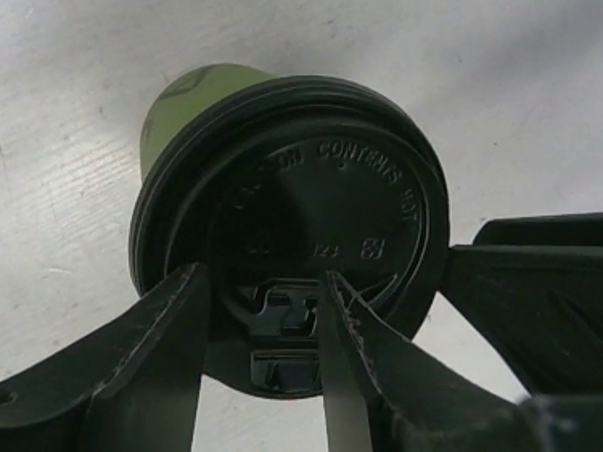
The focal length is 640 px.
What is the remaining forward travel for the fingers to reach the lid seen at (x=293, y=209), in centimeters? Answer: About 1.7 cm.
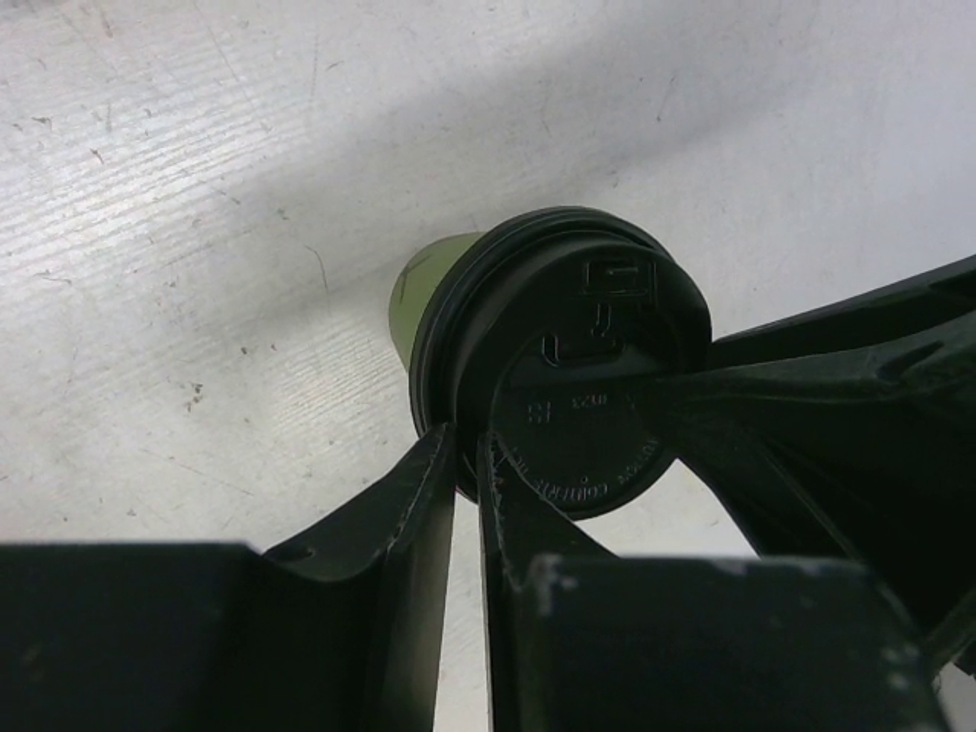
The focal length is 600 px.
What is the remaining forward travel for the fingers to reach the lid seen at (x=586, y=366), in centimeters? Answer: About 2.2 cm.
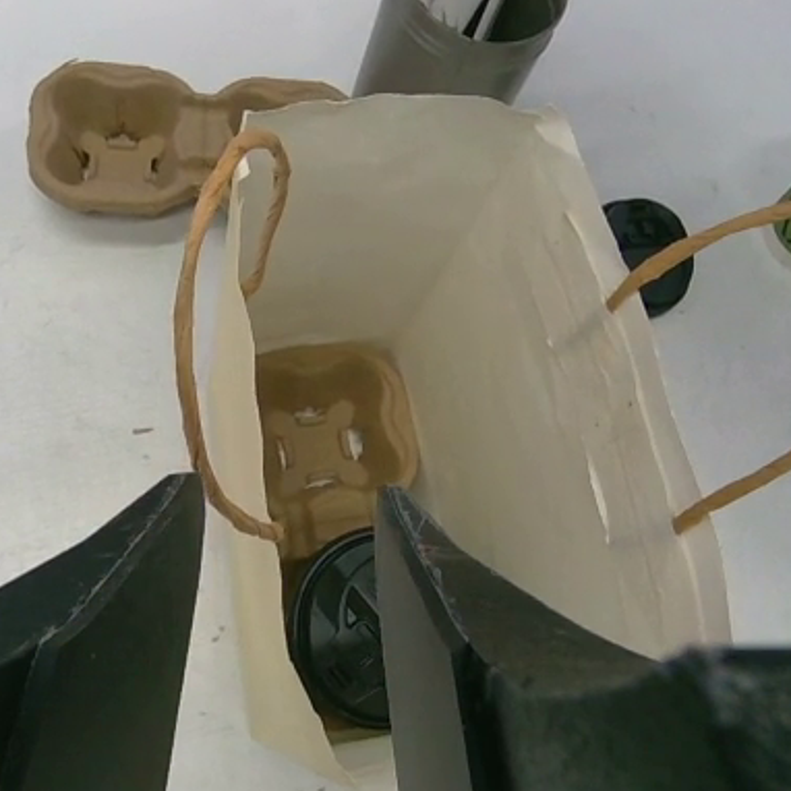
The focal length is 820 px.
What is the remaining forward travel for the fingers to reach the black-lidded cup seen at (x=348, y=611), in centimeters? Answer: About 7.5 cm.
